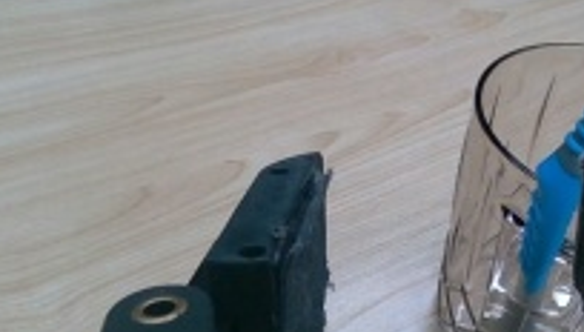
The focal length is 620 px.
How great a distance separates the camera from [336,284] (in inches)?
9.63

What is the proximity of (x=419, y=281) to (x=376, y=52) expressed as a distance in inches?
6.51

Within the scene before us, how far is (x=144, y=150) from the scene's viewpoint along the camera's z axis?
301mm

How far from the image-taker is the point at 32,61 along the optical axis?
13.88 inches

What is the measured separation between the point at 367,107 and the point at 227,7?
12.7 cm

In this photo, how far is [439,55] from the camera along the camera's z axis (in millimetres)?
365

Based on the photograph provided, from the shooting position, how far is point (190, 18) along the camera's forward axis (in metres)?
0.39

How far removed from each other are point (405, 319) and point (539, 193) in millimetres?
125

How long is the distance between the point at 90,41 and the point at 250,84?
0.10 meters

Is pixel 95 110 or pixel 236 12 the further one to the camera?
pixel 236 12

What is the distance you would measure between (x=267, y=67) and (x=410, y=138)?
9.4 centimetres

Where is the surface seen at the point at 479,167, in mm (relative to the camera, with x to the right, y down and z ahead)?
(51, 0, 162)

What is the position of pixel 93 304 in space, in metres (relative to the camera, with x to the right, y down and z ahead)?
(-0.071, 0.051, 0.240)

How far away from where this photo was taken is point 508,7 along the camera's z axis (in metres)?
0.41

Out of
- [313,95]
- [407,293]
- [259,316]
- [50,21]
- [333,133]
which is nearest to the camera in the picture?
[259,316]

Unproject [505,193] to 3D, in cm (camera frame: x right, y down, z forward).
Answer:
(5.5, 0.7, 15.3)

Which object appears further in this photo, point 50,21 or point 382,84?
point 50,21

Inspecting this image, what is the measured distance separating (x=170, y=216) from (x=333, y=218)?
68 mm

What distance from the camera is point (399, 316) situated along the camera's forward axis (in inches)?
9.16

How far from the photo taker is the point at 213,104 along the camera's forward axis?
328mm

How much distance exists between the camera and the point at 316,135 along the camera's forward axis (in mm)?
310

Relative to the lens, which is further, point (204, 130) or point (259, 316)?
point (204, 130)

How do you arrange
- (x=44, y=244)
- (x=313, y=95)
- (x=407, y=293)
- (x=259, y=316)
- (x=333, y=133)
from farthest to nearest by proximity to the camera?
1. (x=313, y=95)
2. (x=333, y=133)
3. (x=44, y=244)
4. (x=407, y=293)
5. (x=259, y=316)
